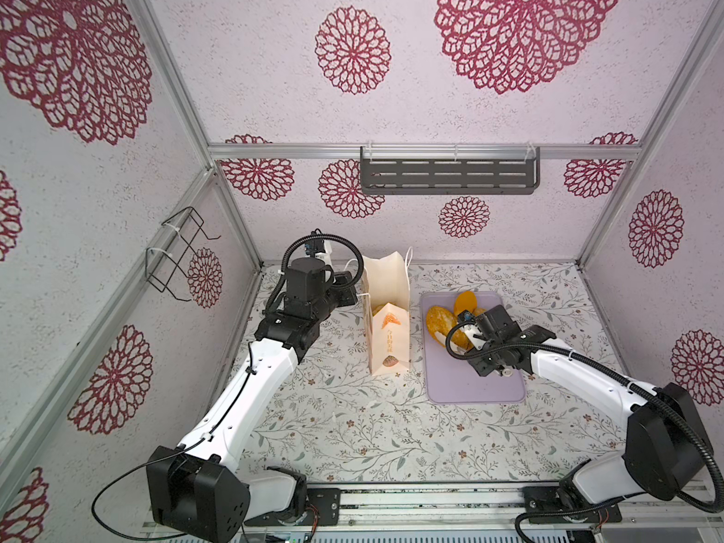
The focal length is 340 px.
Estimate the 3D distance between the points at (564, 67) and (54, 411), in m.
1.18
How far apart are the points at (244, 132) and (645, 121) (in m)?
1.06
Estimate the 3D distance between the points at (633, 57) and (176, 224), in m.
1.13
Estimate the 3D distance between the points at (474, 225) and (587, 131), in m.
0.41
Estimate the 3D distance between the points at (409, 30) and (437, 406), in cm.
88.4
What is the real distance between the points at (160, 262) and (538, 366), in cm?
79.8
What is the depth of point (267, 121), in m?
0.90
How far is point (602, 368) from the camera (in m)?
0.52
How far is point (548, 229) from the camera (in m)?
1.18
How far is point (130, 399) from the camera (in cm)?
70.9
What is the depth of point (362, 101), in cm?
86.0
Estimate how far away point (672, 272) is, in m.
0.88
